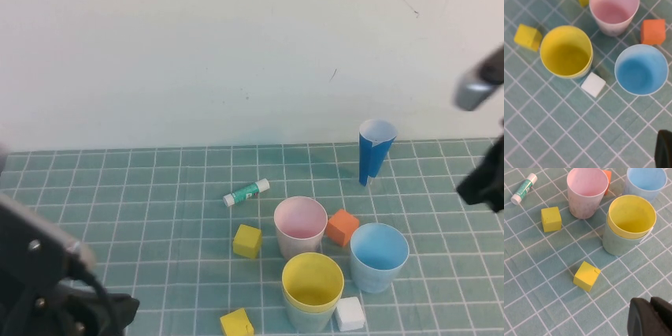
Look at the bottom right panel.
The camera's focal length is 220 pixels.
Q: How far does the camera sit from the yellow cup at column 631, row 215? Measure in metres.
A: 0.416 m
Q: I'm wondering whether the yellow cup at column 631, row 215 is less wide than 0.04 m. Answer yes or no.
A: No
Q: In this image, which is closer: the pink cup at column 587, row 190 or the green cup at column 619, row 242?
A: The green cup
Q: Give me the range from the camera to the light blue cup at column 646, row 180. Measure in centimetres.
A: 46.1 cm
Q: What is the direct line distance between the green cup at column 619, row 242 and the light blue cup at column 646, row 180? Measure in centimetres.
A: 17.3 cm
